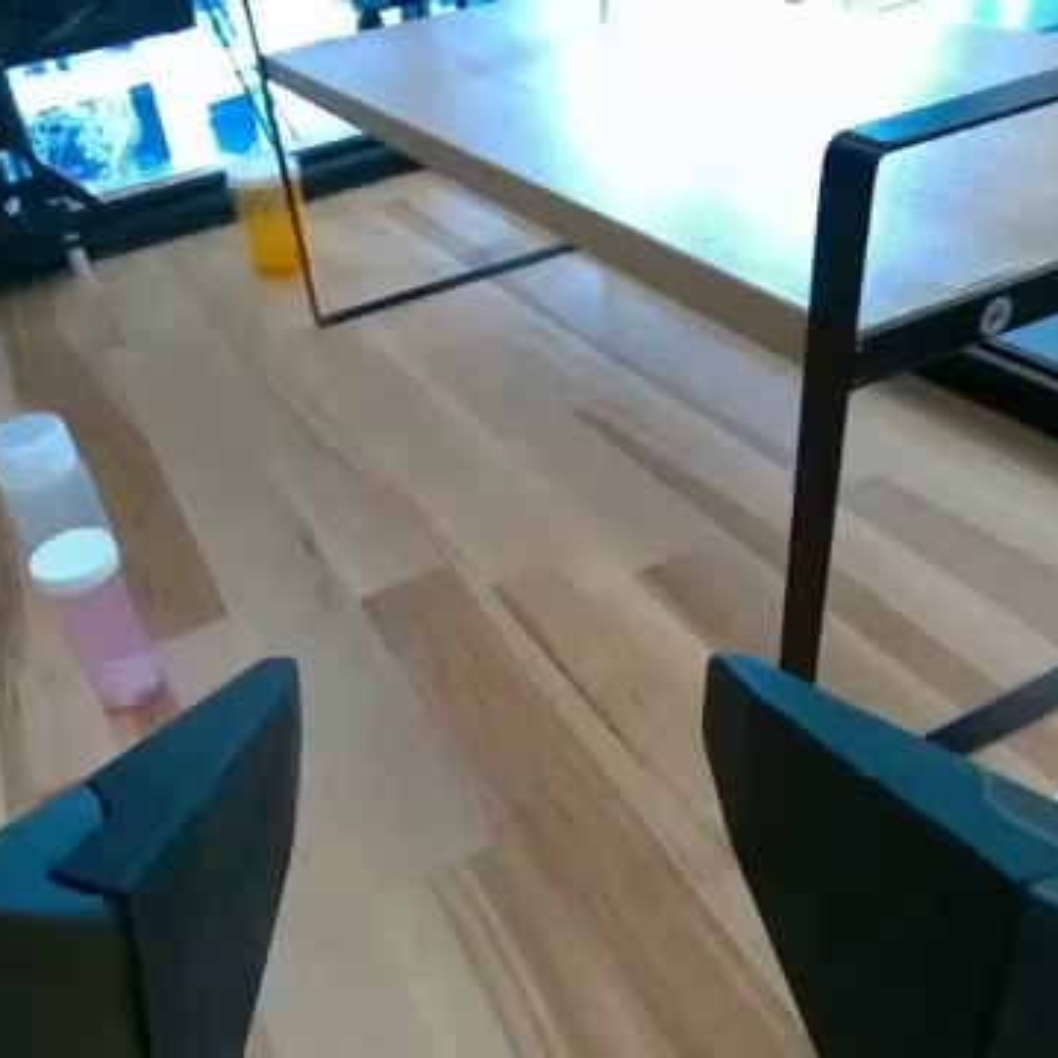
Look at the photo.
> To push the pink bottle near (77,577) off the nearer of the photo's left and right edges, which side of it do I poke, left or right?
a. right
b. left
a.
> If someone blew on the pink bottle near (77,577) from the side facing away from the middle of the photo, which way would it drift in the image, left or right?
a. right
b. left
a.
